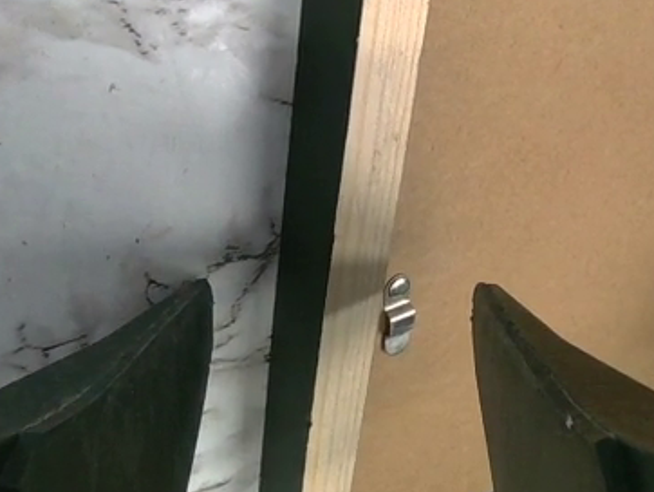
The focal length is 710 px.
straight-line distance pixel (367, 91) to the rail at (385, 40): 1.0 centimeters
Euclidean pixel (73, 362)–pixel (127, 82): 5.0 centimeters
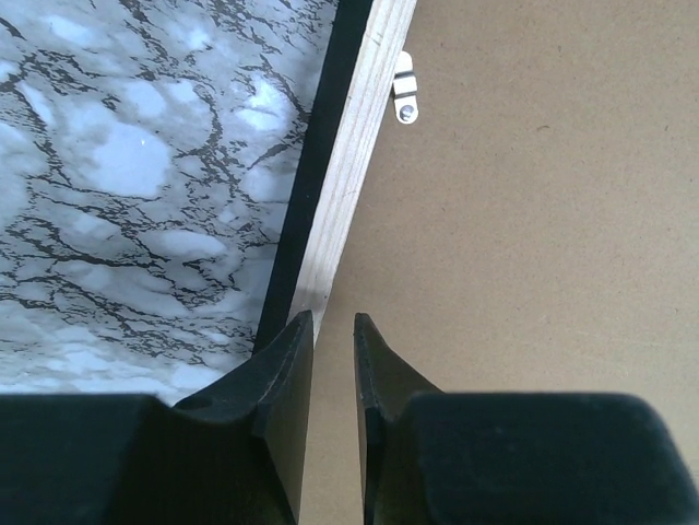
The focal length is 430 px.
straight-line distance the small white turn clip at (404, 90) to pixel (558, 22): 7.1 centimeters
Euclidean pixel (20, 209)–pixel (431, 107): 13.6 centimeters
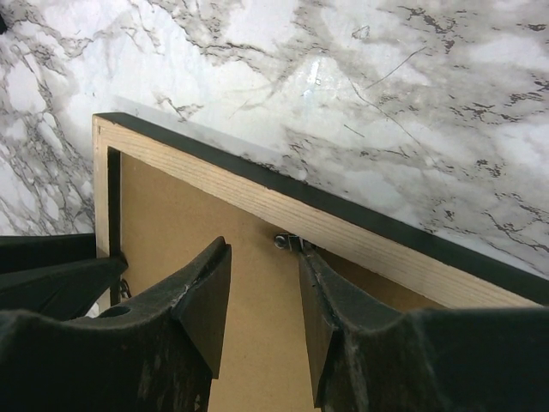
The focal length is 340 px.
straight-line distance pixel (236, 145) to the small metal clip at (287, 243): 5.6 centimeters
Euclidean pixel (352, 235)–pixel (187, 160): 8.6 centimeters
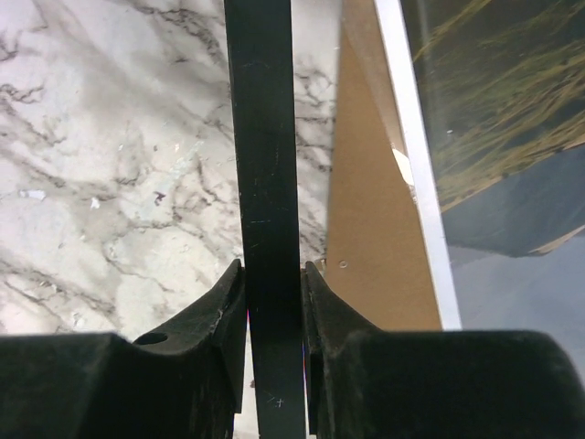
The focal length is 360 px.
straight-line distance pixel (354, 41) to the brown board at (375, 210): 9.6 centimeters
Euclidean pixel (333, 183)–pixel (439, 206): 6.5 centimeters
